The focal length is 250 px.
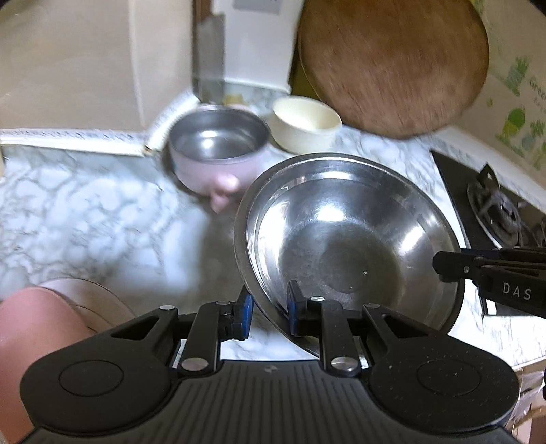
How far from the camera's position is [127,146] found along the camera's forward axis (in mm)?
273

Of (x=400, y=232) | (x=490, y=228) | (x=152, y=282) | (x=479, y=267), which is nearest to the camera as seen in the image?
(x=479, y=267)

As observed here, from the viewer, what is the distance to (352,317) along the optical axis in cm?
9.2

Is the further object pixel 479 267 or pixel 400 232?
pixel 400 232

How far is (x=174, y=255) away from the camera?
263 millimetres

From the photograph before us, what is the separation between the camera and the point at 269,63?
1.304 feet

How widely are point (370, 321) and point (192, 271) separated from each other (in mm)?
210

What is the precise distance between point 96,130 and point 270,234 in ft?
0.92

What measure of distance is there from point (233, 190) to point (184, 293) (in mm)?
113

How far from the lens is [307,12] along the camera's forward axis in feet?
0.98

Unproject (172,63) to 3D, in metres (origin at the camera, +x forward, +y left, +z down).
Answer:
(0.269, 0.130, -0.215)

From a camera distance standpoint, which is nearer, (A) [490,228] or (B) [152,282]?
(B) [152,282]

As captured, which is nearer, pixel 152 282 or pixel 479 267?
pixel 479 267

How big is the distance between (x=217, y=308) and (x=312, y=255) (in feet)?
0.40

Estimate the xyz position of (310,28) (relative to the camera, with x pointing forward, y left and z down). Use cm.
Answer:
(32.3, -6.4, -32.6)

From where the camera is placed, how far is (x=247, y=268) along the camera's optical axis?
145mm

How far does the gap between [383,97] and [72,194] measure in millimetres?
555

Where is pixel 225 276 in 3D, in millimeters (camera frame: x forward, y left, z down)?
(259, 48, 51)

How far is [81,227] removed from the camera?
26.1 cm

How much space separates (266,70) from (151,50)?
25.2cm

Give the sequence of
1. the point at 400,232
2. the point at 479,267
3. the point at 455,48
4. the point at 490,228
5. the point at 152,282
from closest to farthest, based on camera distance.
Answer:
1. the point at 479,267
2. the point at 400,232
3. the point at 152,282
4. the point at 455,48
5. the point at 490,228

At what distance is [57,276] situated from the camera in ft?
0.71

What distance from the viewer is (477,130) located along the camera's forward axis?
51.3 cm
